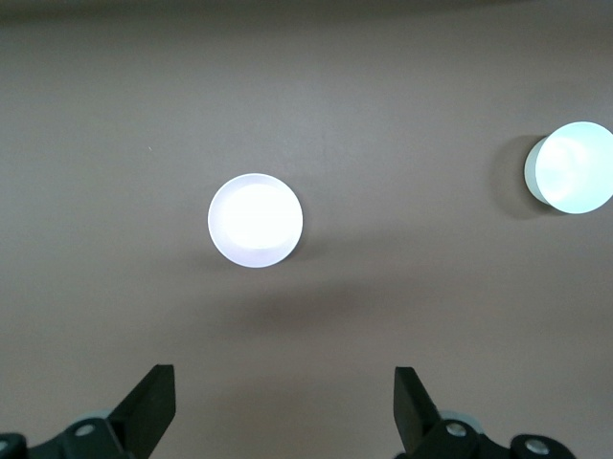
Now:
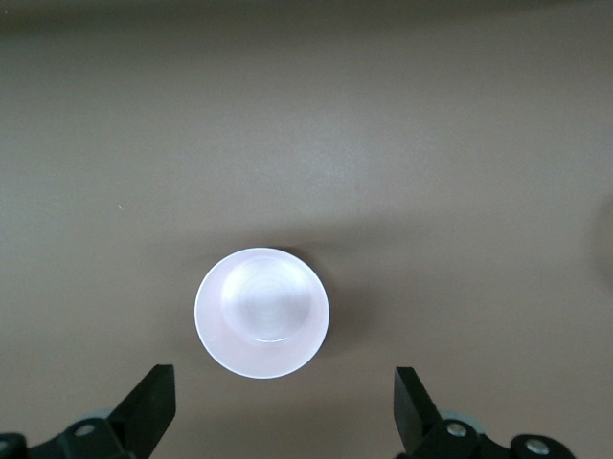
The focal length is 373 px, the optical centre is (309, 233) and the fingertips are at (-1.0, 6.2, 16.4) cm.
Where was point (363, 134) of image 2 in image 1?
[327, 99]
